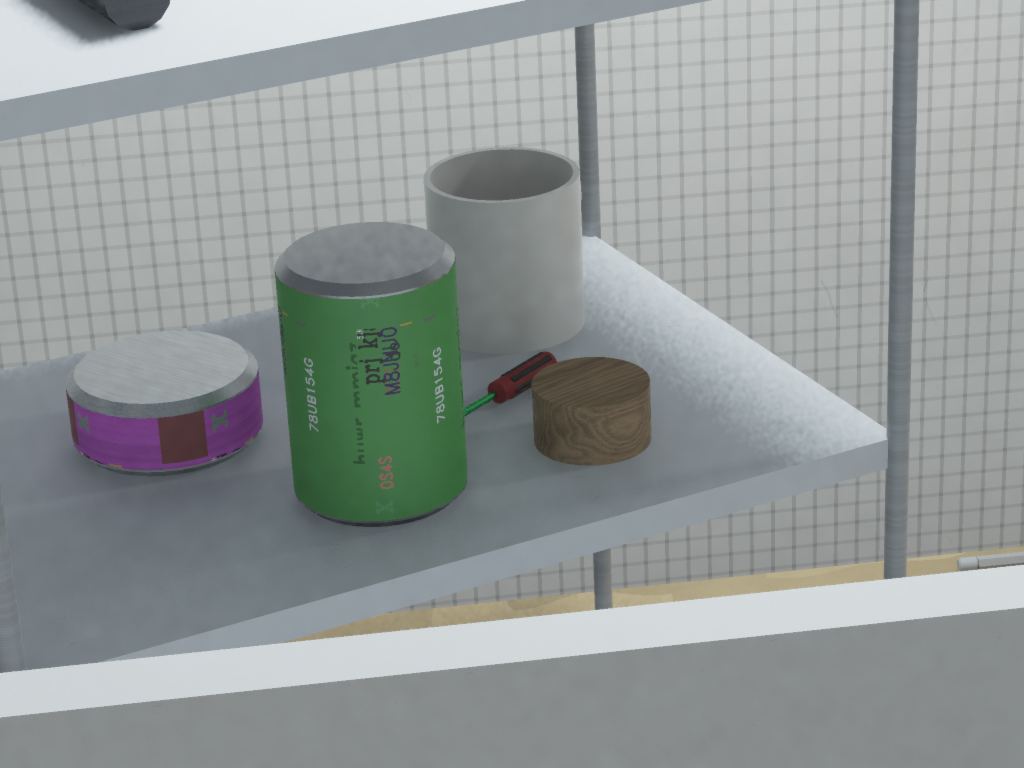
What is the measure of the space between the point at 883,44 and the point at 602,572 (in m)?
0.431

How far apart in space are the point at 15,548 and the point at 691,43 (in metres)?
0.711

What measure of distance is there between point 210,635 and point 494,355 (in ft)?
0.885

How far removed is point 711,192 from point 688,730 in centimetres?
109.6

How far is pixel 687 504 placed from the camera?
3.645 ft

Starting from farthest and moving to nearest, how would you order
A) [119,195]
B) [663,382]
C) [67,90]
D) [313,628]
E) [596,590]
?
[119,195], [596,590], [663,382], [313,628], [67,90]

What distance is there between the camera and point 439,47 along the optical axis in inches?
38.47

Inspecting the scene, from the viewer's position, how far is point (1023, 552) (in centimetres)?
152.9

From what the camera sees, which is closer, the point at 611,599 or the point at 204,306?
the point at 611,599

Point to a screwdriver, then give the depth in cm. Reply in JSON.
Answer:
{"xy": [513, 381], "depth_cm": 119.7}

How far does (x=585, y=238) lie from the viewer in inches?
54.08

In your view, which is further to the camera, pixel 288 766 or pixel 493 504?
pixel 493 504

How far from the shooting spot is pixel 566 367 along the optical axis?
116.4 centimetres

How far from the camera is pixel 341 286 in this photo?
3.444ft

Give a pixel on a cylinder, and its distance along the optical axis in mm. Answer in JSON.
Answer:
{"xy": [591, 411], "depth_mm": 1127}

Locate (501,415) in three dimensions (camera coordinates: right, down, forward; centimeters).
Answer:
(-0.5, 1.4, 118.7)

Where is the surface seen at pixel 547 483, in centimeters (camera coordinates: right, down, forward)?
(1.5, 4.2, 112.5)

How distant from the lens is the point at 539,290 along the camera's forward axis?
1237mm

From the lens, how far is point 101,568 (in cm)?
107.4
